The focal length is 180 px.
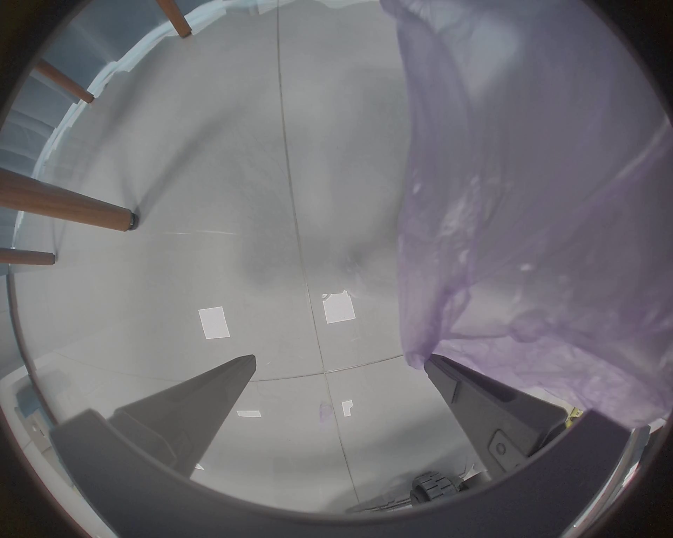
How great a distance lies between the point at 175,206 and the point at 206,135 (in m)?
0.089

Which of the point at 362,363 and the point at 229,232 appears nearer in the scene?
the point at 229,232

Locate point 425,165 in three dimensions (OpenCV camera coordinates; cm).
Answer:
(10.5, -12.3, 18.2)

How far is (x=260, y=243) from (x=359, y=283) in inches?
4.22

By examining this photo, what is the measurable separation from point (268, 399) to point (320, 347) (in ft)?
0.326

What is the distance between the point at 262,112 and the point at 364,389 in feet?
1.133

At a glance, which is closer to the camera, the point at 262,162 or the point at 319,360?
the point at 262,162

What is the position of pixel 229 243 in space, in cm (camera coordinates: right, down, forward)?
(-10.7, -2.6, 16.5)

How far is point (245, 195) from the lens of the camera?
6.41 inches

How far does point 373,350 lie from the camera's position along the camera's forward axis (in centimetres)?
19.3

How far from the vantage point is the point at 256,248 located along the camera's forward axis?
16.9 cm

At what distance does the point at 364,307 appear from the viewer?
18.7 cm

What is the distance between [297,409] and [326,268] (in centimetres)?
18.1

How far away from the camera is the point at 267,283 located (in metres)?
0.174

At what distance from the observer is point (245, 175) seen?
0.160 metres

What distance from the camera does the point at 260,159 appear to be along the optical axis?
0.160m

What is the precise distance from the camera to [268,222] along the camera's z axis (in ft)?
0.552

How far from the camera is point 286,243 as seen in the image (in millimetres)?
172

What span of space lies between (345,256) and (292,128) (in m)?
0.149

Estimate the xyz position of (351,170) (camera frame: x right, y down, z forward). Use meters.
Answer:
(0.016, -0.101, 0.171)
